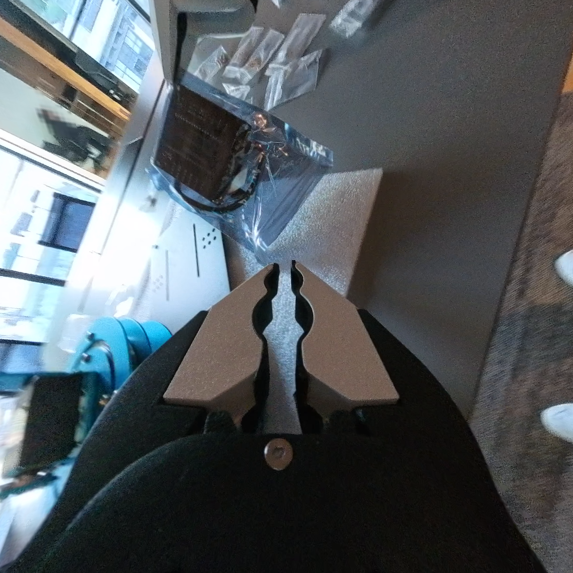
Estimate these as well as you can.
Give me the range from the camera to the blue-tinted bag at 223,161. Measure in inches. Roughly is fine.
7
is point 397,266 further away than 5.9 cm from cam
yep
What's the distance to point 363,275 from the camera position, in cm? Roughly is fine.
14
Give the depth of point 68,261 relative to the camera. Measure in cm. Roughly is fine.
283
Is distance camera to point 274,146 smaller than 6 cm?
nope
